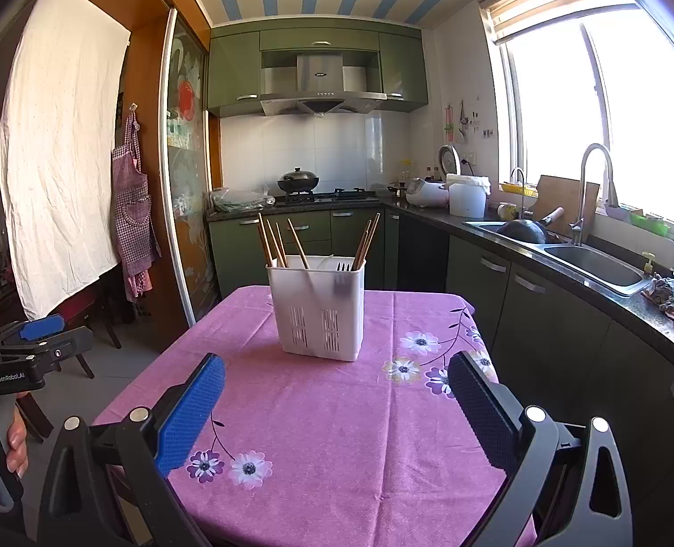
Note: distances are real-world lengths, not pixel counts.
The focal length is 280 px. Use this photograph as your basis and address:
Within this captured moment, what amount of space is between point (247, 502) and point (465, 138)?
2114 mm

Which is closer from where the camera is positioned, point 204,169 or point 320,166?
point 204,169

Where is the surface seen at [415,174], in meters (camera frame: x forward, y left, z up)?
(2.302, -0.708, 0.893)

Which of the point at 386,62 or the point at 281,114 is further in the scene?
the point at 281,114

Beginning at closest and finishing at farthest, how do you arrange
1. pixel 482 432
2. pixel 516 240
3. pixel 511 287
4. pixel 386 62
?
pixel 482 432, pixel 511 287, pixel 516 240, pixel 386 62

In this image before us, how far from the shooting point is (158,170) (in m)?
1.108

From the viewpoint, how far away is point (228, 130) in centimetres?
204.2

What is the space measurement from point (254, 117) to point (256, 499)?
2518mm

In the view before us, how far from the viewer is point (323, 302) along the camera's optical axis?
1.304 feet

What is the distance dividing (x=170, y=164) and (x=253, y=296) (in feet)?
3.587

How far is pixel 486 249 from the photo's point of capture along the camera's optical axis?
2.860ft

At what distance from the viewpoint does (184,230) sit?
1.414 meters

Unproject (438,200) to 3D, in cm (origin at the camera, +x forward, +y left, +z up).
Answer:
(154.6, -61.5, 44.1)

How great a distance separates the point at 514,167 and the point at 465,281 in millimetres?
961

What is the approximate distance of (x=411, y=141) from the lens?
7.488 feet

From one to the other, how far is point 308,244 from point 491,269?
134.8 centimetres

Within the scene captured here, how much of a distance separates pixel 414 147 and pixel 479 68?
3.420 ft

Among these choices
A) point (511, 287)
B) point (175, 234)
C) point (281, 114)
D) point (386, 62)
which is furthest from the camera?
point (281, 114)

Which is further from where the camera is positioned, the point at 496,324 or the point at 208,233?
the point at 208,233

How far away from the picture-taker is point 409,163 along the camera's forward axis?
2.319m

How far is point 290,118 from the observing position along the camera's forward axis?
2.104m

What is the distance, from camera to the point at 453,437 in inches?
10.65

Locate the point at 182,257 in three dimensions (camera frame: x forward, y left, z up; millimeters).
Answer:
(1364, 864, 94)
